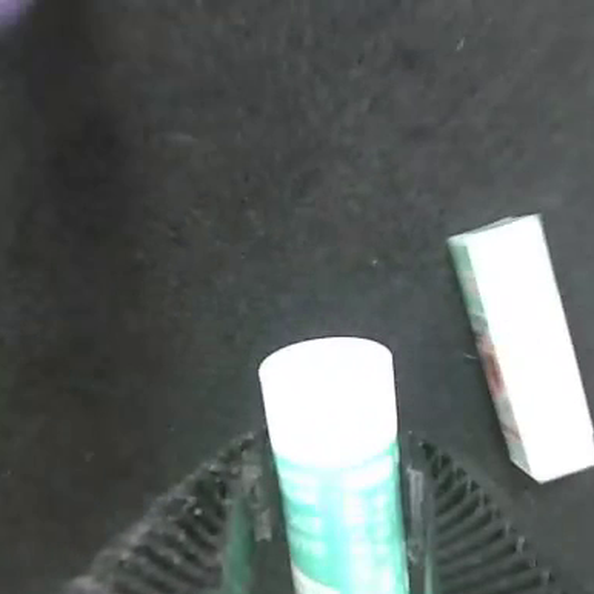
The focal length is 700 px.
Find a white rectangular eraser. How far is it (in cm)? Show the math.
Location: (522, 347)
Endpoints: (492, 224), (563, 475)
Size in the image = sqrt((563 - 492)**2 + (475 - 224)**2) = 261 px
True size ~ 7.1 cm
Distance from the camera = focal length * true size / size in the image = 700 * 7.1 / 261 = 19.0 cm
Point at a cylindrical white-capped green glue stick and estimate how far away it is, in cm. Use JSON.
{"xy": [342, 531], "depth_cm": 12.4}
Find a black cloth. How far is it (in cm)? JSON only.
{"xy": [105, 231], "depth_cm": 17.0}
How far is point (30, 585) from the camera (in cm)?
18.7
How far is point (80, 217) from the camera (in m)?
0.17
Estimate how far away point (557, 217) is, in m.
0.18
